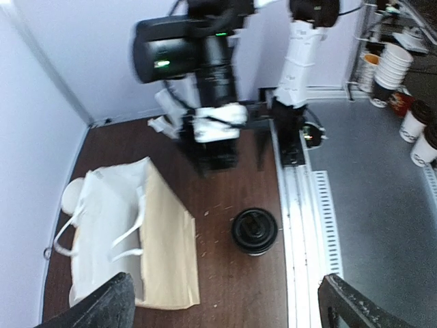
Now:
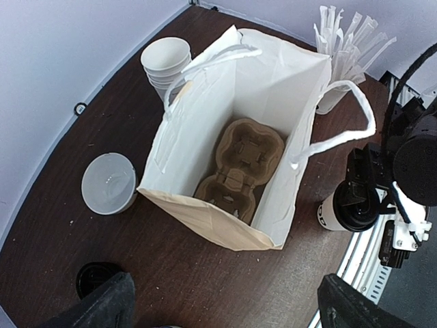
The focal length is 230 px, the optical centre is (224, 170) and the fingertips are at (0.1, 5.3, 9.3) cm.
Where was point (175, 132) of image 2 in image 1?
[88, 258]
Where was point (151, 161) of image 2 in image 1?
[78, 283]
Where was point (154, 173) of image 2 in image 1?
[86, 287]
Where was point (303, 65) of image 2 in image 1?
[138, 170]
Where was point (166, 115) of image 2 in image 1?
[73, 254]
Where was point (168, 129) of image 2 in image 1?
[80, 260]
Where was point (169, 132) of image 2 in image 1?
[82, 260]
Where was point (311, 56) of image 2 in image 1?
[138, 164]
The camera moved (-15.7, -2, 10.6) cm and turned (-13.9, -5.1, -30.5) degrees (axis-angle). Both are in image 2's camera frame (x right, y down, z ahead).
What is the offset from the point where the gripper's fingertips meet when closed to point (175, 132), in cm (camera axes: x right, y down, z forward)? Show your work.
Same point in image 1: (88, 258)
Lens distortion: too large to triangulate
Depth by eye ~ 22.3 cm
Right of the camera ~ -4.9 cm
Down from the camera ~ -3.8 cm
From the fingertips = (right, down, depth) - fingertips = (-4.9, -3.8, 22.3) - (0.1, 5.3, 9.3) = (-5.0, -9.1, 13.0) cm
Would closing now pinch that exact spot? no
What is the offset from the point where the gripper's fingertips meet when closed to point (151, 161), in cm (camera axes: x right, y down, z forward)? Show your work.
Same point in image 1: (78, 283)
Lens distortion: too large to triangulate
Depth by eye ~ 18.4 cm
Right of the camera ~ -6.0 cm
Down from the camera ~ -0.8 cm
From the fingertips = (right, down, depth) - fingertips = (-6.0, -0.8, 18.4) - (0.1, 5.3, 9.3) = (-6.1, -6.1, 9.1) cm
Would closing now pinch that exact spot? no
